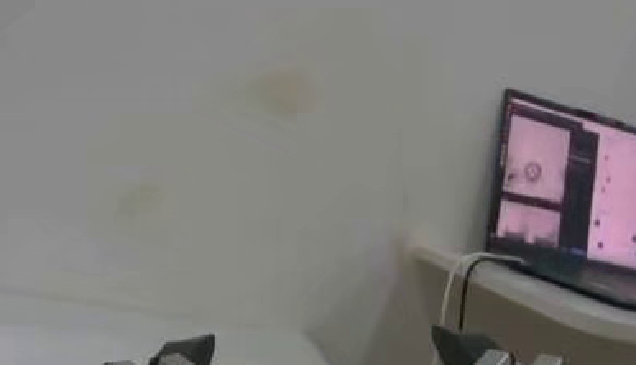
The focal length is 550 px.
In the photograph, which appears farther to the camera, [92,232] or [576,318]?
[92,232]

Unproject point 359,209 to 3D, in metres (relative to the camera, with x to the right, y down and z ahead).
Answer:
(0.059, 0.040, 0.796)

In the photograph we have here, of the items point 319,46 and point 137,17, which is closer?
point 137,17

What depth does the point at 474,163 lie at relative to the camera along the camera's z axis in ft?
2.784

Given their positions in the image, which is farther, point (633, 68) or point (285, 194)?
point (633, 68)

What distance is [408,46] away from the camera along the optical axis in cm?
80.9

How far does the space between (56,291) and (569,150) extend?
30.70 inches

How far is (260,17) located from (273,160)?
0.632 ft

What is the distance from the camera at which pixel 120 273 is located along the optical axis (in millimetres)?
704

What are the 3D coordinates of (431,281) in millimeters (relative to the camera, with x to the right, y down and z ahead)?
(173, 153, 832)

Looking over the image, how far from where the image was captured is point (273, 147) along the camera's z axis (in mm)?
757

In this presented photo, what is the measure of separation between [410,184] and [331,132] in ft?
0.476

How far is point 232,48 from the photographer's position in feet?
2.409

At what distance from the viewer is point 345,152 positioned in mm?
788

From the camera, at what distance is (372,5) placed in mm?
790

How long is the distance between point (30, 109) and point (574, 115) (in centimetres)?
79.6

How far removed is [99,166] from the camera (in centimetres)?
69.0
